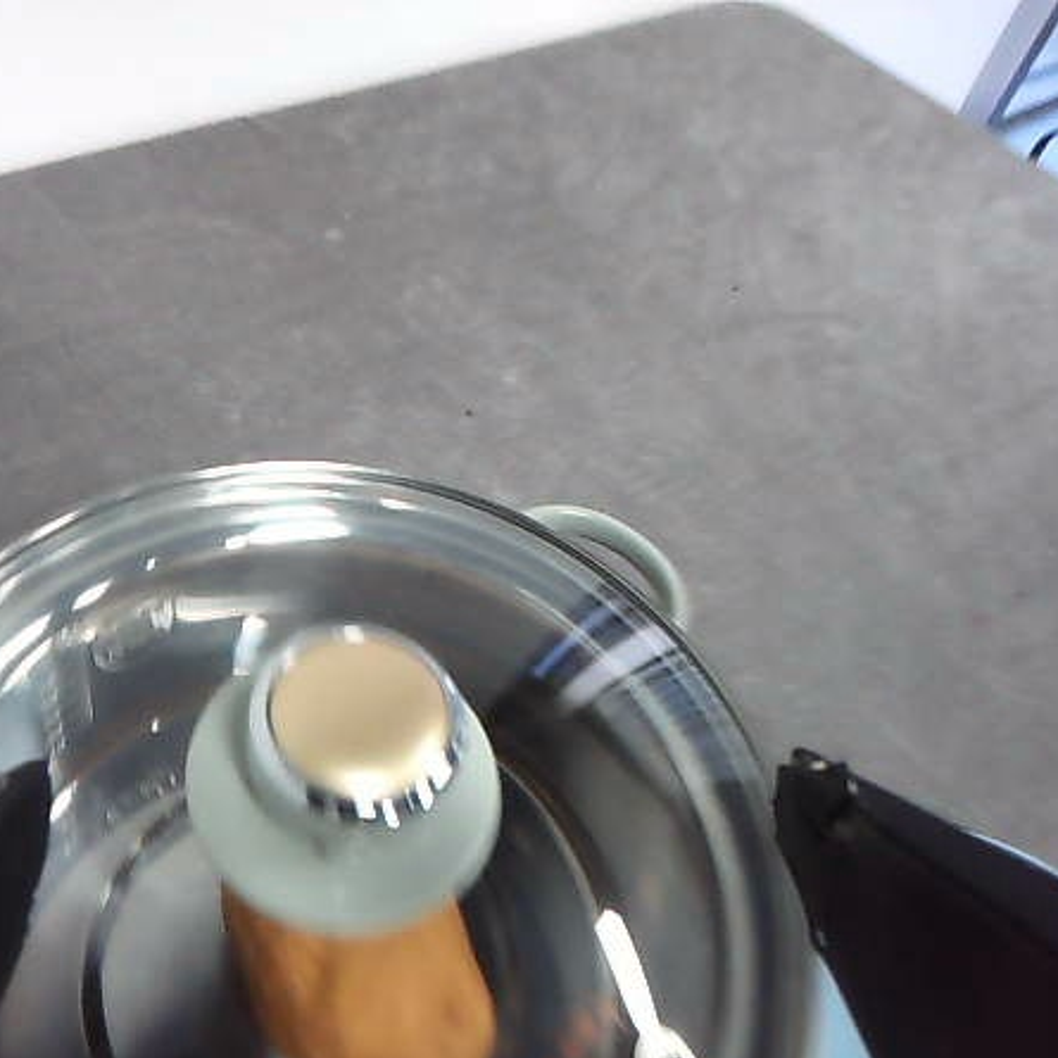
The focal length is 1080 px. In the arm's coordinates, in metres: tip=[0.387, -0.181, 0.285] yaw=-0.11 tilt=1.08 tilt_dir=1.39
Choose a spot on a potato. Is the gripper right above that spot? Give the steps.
Potato: at (369, 1009)
Going straight down, the gripper lands: below the picture
Error right in the picture ~ 0.008 m
Error up in the picture ~ 0.031 m
Picture right, in the arm's axes = (cos(yaw), sin(yaw)) = (cos(-0.11), sin(-0.11)) = (0.994, -0.110)
Picture up, in the arm's axes = (-sin(yaw), cos(yaw)) = (0.110, 0.994)
Move = error right * picture right + error up * picture up = 0.008 * (0.994, -0.110) + 0.031 * (0.110, 0.994) = (0.011, 0.030) m
New position = tip + move = (0.387, -0.181) + (0.011, 0.030) = (0.398, -0.151) m
Distance to move = sqrt(0.011**2 + 0.030**2) = 0.032 m
Lined up (within 0.02 m)? 0.032 >= 0.02, so no
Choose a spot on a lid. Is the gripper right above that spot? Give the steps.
Lid: at (329, 811)
Going straight down, the gripper lands: below the picture
Error right in the picture ~ -0.008 m
Error up in the picture ~ 0.040 m
Picture right, in the arm's axes = (cos(yaw), sin(yaw)) = (cos(-0.11), sin(-0.11)) = (0.994, -0.110)
Picture up, in the arm's axes = (-sin(yaw), cos(yaw)) = (0.110, 0.994)
Move = error right * picture right + error up * picture up = -0.008 * (0.994, -0.110) + 0.040 * (0.110, 0.994) = (-0.004, 0.041) m
New position = tip + move = (0.387, -0.181) + (-0.004, 0.041) = (0.383, -0.140) m
Distance to move = sqrt((-0.004)**2 + 0.041**2) = 0.041 m
Lined up (within 0.02 m)? 0.041 >= 0.02, so no
